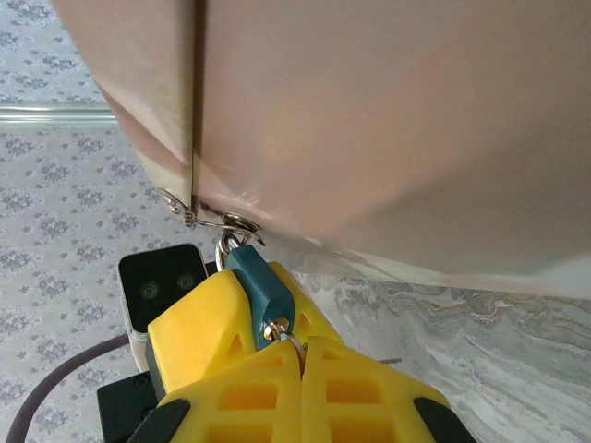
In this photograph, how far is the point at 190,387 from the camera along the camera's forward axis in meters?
0.07

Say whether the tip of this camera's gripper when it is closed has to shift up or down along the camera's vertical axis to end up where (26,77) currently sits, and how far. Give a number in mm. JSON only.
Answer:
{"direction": "up", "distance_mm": 299}

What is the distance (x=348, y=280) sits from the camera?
14.65 inches

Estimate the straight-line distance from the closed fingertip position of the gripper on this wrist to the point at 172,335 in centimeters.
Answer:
3.9

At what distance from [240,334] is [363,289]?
0.26 meters

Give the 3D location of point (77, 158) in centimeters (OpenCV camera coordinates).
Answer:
(-45.9, -13.3, 74.7)

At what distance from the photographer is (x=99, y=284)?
27.50 inches

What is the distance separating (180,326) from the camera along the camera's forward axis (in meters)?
0.10

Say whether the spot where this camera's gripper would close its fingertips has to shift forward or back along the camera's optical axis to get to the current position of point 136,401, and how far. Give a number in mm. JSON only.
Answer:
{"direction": "forward", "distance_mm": 50}

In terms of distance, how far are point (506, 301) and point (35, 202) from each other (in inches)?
32.28

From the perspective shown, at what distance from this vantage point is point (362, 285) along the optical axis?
34.1cm

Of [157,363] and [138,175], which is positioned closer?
[157,363]

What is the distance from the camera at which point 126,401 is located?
142mm

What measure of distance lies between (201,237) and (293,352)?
71.6cm

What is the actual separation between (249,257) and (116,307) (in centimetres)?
69.6

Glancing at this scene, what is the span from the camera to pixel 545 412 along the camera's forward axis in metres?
0.16

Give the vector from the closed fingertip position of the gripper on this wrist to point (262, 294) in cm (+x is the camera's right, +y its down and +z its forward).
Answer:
(-1.0, -1.6, 0.1)

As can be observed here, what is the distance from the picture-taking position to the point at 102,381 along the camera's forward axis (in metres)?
0.66

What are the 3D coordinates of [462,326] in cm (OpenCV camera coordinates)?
(9.8, 6.2, 21.3)

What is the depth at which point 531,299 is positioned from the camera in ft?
0.55

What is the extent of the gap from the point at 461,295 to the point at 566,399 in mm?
70

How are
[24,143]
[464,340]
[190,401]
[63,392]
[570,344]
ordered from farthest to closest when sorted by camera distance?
[24,143] → [63,392] → [464,340] → [570,344] → [190,401]

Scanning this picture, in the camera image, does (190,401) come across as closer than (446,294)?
Yes

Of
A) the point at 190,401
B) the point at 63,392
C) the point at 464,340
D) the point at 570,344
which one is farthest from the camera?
the point at 63,392

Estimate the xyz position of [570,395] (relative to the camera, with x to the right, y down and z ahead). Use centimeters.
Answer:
(11.7, 7.4, 15.2)

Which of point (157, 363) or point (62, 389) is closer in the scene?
point (157, 363)

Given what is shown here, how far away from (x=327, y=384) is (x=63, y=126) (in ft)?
2.88
